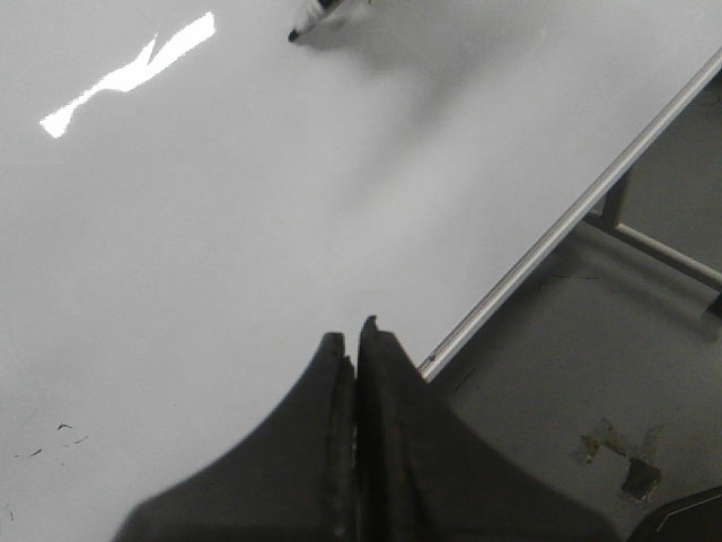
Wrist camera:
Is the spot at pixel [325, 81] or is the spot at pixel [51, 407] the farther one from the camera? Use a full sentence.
Measured from the camera, the farther of the spot at pixel [325, 81] and the spot at pixel [51, 407] is the spot at pixel [325, 81].

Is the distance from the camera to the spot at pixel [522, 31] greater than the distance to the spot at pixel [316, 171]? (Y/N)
Y

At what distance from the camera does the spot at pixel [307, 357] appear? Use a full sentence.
In camera coordinates, the spot at pixel [307, 357] has a depth of 380 mm.

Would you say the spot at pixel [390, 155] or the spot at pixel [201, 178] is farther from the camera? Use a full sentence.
Between the spot at pixel [201, 178] and the spot at pixel [390, 155], the one that lies farther from the camera is the spot at pixel [390, 155].

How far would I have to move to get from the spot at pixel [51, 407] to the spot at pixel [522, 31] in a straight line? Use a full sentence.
Measured in 3D, the distance from the spot at pixel [51, 407] to the spot at pixel [522, 31] is 411 mm.

